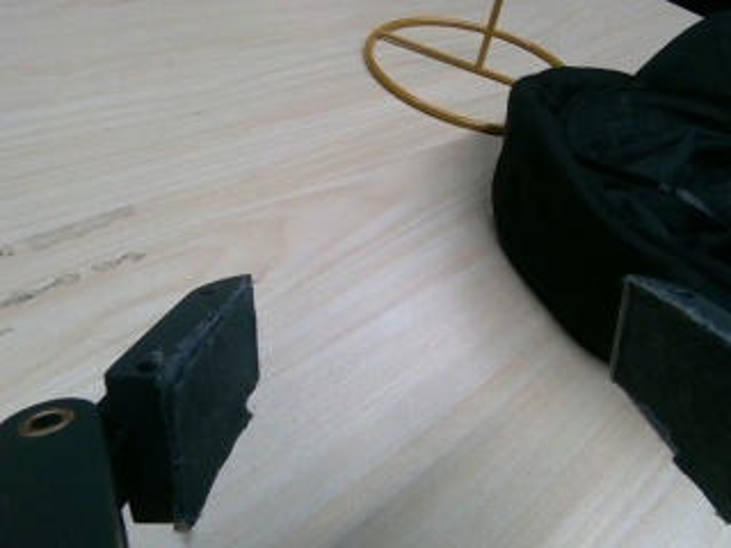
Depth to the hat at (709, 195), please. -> About 21.6 cm
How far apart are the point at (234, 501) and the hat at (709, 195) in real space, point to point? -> About 23.1 cm
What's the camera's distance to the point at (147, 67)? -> About 28.6 cm
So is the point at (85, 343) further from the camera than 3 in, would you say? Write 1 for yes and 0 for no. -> 1
